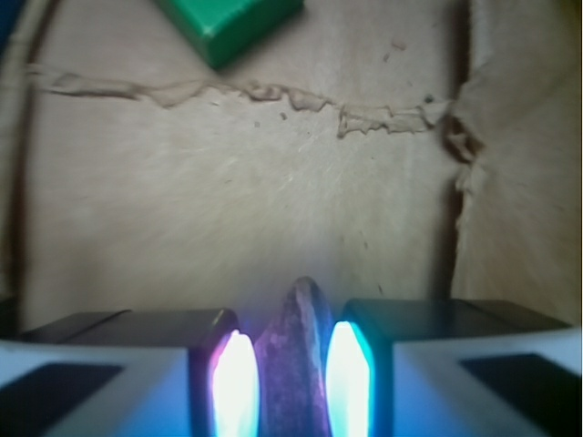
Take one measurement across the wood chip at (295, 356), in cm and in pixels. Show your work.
Physical span ≈ 1.7 cm
Endpoints: (256, 356), (325, 356)
Span in the image = 325 − 256 = 69 px
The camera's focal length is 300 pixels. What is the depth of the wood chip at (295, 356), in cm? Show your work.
Depth = focal length × physical span ÷ span in the image = 300 × 1.7 ÷ 69 = 7.4 cm
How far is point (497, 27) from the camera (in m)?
0.064
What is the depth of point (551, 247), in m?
0.076
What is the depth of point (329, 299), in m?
0.074
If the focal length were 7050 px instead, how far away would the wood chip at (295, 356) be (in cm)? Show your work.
Depth = focal length × physical span ÷ span in the image = 7050 × 1.7 ÷ 69 = 173.7 cm
